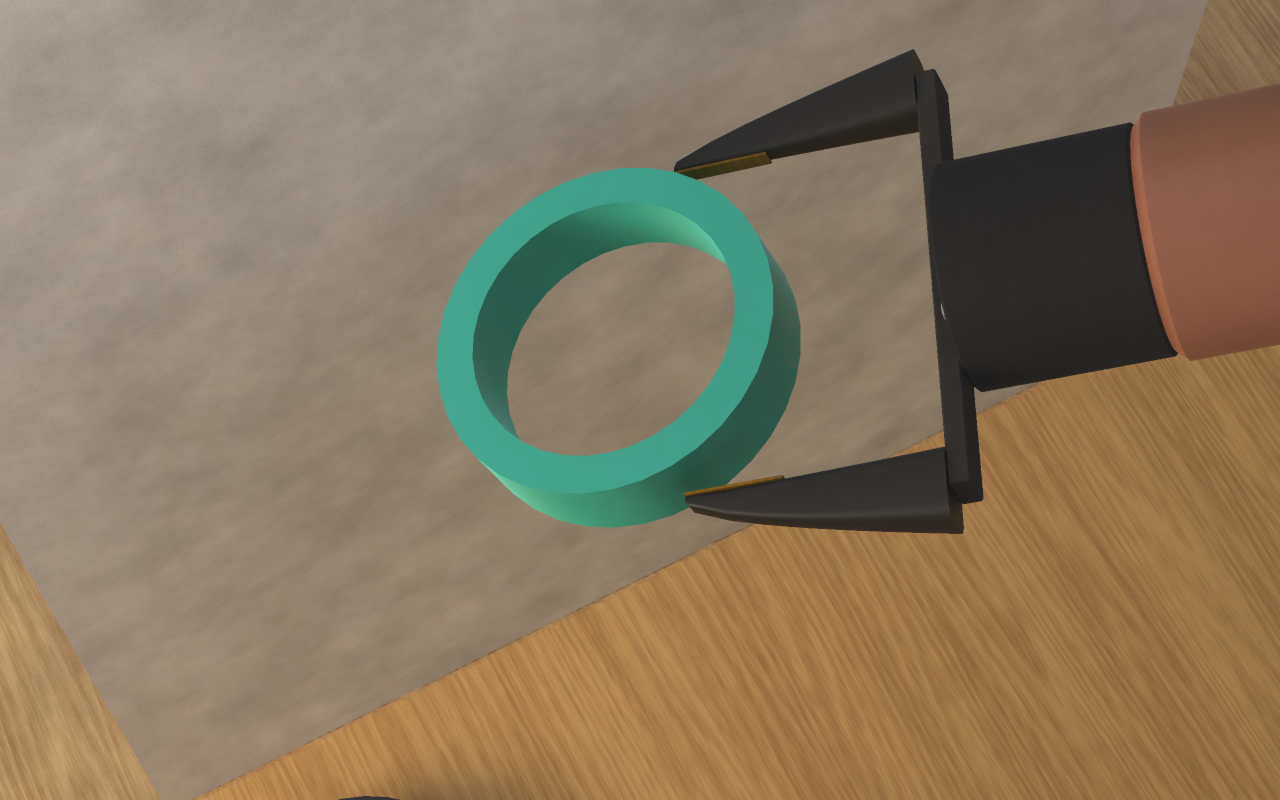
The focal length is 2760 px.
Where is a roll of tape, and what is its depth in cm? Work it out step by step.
Position in the image: (553, 253)
Opposite edges: (494, 474), (747, 220)
Apparent size = √((747 − 494)² + (474 − 220)²) = 359 px
Real size ≈ 9.6 cm
Distance from the camera = focal length × real size ÷ apparent size = 2760 × 9.6 ÷ 359 = 73.8 cm
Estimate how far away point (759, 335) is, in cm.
72.4
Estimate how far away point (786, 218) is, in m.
1.415
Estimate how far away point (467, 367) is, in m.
0.753
